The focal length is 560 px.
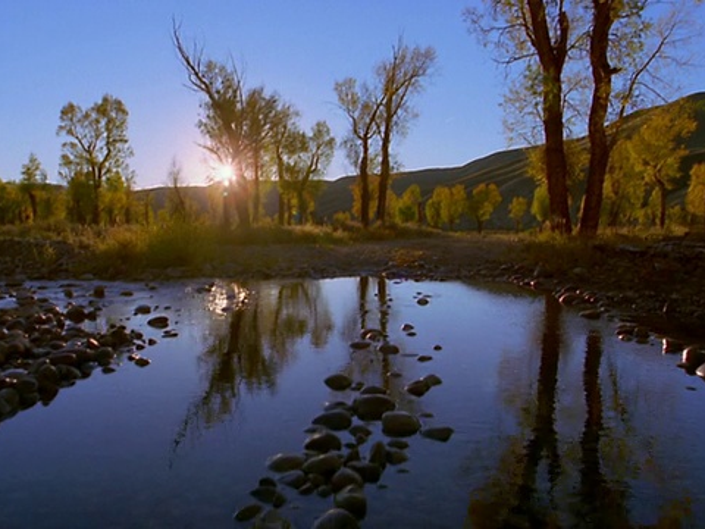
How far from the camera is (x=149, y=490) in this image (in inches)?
131

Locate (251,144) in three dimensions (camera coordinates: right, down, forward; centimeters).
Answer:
(-525, -623, 2904)

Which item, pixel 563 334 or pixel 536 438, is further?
pixel 563 334

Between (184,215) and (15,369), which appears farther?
(184,215)

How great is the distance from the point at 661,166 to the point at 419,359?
143 ft

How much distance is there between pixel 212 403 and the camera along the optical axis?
4.96 m

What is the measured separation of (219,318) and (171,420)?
181 inches

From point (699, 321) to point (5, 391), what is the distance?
918 cm

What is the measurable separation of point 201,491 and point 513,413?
2.61 metres

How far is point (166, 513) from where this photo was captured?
3.07 m

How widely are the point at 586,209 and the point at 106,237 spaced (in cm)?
1468

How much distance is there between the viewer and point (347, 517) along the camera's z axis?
289 centimetres

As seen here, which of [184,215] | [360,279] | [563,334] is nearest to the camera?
[563,334]

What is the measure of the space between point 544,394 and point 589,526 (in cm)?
233

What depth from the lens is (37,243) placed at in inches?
662

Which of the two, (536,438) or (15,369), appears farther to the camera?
(15,369)

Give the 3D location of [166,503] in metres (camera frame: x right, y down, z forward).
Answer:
(-1.06, 1.37, 3.18)

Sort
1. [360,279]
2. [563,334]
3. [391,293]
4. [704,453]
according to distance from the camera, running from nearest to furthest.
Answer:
[704,453] → [563,334] → [391,293] → [360,279]

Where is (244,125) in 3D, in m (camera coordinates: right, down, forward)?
(-5.51, -7.06, 28.38)

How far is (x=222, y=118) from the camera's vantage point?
27432 millimetres

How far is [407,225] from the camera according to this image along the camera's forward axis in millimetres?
35041

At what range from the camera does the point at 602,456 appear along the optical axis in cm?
383

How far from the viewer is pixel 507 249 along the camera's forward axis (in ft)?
56.2
